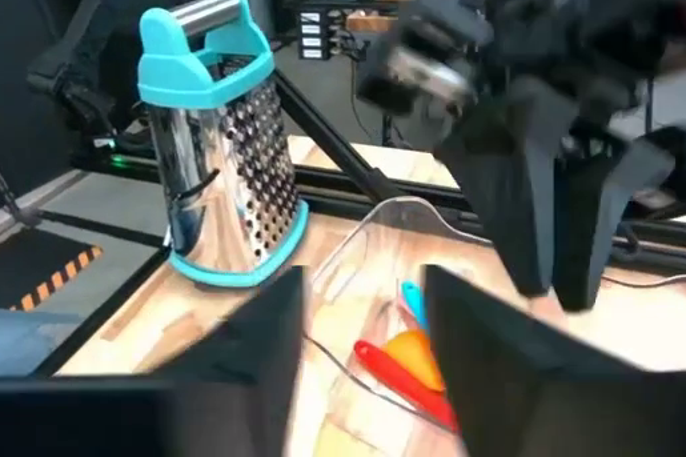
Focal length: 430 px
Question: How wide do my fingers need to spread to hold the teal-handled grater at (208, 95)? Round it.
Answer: roughly 12 centimeters

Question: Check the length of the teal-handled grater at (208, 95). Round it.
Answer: It's about 25 centimeters long.

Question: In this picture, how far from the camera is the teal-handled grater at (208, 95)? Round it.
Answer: About 33 centimeters.

